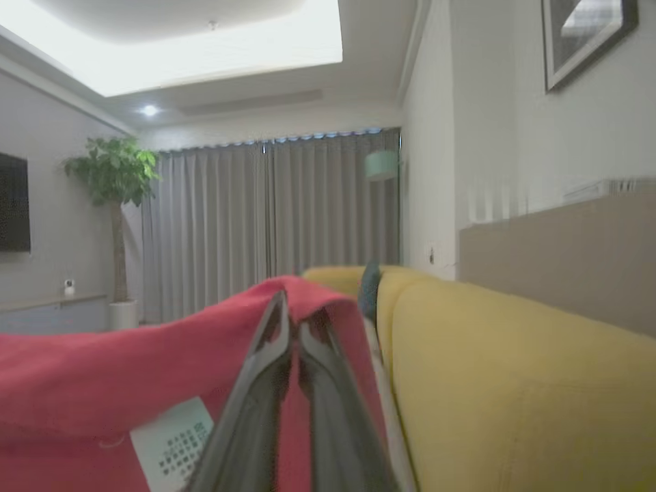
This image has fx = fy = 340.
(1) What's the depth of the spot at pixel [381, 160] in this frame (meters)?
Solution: The depth is 3.137 meters.
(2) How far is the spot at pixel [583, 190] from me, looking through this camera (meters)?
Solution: 0.820 meters or so.
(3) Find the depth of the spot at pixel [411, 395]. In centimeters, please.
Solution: I'd estimate 87.4 centimeters.
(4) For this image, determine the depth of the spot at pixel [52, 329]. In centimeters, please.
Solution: The spot at pixel [52, 329] sits about 218.1 centimeters away.
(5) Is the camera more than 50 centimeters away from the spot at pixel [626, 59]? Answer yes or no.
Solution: Yes.
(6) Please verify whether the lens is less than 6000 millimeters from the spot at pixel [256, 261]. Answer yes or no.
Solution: Yes.
